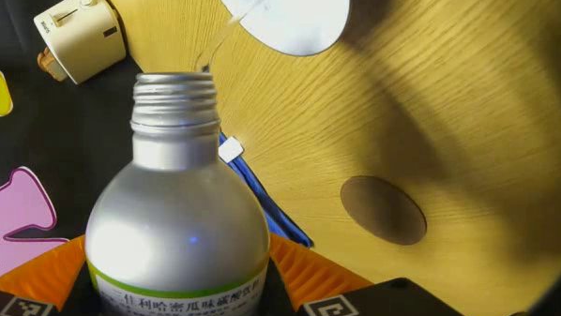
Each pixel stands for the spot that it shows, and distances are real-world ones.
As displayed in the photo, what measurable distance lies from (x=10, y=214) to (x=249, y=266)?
0.555 m

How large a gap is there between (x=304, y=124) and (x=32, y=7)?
832 mm

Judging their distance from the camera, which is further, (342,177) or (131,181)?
(342,177)

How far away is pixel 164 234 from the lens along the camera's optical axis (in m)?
0.076

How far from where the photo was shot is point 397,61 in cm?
14.4

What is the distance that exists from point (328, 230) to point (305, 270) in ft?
1.065

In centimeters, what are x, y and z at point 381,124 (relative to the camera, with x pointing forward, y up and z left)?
(19.3, 2.2, -6.8)

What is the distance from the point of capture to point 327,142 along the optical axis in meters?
0.265

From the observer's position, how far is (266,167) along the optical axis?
17.00 inches

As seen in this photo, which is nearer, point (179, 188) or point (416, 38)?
point (179, 188)

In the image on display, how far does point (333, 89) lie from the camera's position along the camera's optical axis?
8.06 inches

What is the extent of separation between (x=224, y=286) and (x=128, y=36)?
63.3 cm

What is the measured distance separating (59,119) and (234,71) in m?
0.464

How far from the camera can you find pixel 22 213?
1.292 feet

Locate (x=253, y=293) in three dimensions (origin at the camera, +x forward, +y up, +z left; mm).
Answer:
(95, -54, 5)

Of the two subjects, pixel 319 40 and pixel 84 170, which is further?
pixel 84 170

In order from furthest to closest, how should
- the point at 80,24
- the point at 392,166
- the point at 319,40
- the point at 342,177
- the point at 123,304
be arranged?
the point at 80,24, the point at 342,177, the point at 392,166, the point at 319,40, the point at 123,304

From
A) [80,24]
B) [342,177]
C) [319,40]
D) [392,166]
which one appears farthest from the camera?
[80,24]

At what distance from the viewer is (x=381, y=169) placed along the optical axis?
0.231 meters

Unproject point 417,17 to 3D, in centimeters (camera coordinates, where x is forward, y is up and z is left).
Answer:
(11.3, 6.4, -6.8)

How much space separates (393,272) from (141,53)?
25.87 inches

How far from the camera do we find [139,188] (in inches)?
3.16

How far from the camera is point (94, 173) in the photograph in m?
0.502
